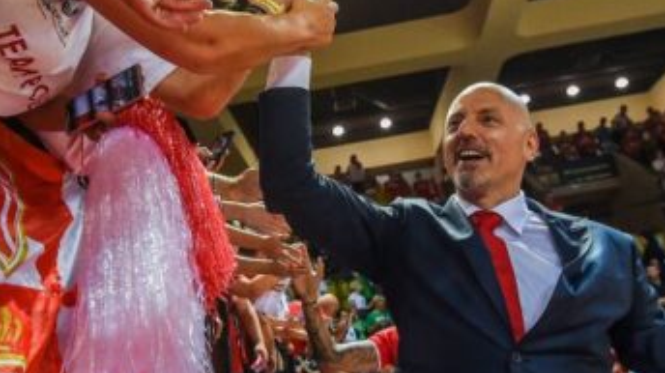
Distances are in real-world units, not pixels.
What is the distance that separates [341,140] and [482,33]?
7764 millimetres

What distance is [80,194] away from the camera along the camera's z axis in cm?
168

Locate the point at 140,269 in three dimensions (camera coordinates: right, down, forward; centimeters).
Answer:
(-34, 14, 148)

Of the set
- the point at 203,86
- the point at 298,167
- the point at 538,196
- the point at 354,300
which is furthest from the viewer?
the point at 538,196

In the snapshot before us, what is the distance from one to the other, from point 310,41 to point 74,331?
0.68m

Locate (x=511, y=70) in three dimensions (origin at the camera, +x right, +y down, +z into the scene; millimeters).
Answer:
(3726, -2462, 18103)

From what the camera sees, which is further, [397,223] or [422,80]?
[422,80]

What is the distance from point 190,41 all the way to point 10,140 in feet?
1.33

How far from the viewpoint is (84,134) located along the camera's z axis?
5.16ft

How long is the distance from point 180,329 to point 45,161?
39cm

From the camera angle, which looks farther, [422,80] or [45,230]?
[422,80]

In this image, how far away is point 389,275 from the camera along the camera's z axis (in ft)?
7.72

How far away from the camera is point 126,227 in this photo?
1519 mm

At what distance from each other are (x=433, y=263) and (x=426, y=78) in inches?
599

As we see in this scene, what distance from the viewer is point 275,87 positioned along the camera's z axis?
2.07 m

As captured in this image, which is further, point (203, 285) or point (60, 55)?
point (203, 285)

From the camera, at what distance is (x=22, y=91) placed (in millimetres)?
1345

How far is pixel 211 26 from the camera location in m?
1.30

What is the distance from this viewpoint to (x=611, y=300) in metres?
2.27

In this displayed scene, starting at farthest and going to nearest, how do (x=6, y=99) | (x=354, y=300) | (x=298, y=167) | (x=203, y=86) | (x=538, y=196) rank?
1. (x=538, y=196)
2. (x=354, y=300)
3. (x=298, y=167)
4. (x=203, y=86)
5. (x=6, y=99)

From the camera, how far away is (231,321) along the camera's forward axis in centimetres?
274

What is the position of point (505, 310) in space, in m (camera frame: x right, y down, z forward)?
(0.42, 0.30, 2.17)

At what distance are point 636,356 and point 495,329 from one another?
52 centimetres
